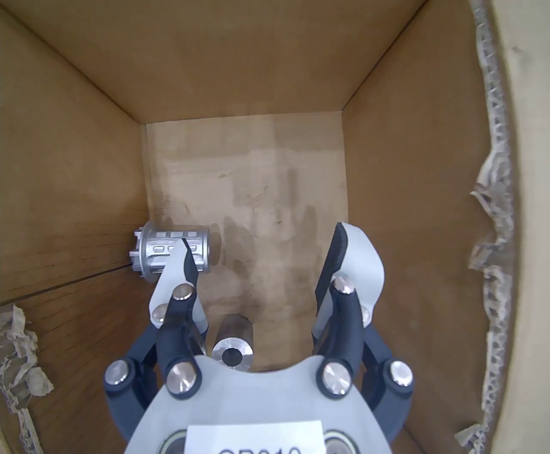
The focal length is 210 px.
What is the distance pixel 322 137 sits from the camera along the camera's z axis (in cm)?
22.6

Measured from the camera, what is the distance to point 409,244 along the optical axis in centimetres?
14.5

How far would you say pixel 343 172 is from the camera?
23.2 centimetres

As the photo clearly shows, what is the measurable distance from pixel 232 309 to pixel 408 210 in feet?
0.636

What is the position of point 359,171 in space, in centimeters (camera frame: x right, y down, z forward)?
(8.8, -5.7, 20.0)

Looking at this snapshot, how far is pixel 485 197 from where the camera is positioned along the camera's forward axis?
0.086 meters

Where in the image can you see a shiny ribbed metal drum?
(168, 246)

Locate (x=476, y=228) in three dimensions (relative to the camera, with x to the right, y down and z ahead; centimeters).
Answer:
(10.2, -0.1, 9.5)

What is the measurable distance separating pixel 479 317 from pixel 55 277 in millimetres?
233

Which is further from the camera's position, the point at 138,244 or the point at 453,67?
the point at 138,244

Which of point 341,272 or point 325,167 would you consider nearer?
point 341,272

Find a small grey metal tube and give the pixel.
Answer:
[234, 335]

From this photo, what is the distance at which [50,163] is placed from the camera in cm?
11.3

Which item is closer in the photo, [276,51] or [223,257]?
[276,51]

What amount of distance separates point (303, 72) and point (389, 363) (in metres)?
0.194

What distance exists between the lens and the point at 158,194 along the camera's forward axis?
0.713 ft

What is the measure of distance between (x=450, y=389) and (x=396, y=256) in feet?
0.287

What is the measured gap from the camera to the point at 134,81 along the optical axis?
14.9 centimetres

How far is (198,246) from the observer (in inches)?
7.26
